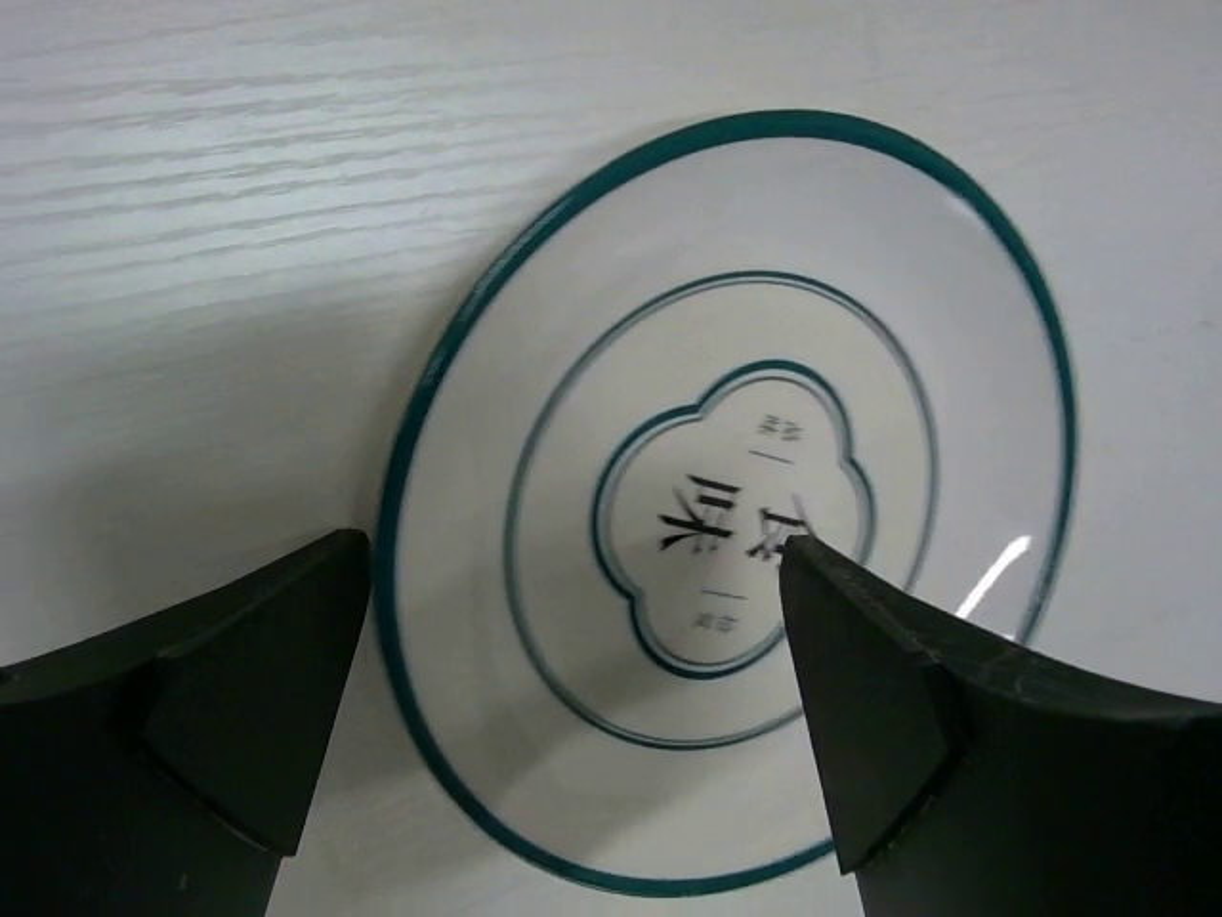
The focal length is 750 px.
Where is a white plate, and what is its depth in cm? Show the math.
Position in the image: (778, 325)
Edges: (445, 787), (993, 203)
Apparent size = sqrt((993 - 445)^2 + (787 - 203)^2) = 801 px
Physical size: about 19.1 cm
Depth = focal length * physical size / apparent size = 750 * 19.1 / 801 = 17.9 cm
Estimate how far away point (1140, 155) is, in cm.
20.5
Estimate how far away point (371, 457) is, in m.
0.148
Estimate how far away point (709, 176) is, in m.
0.159
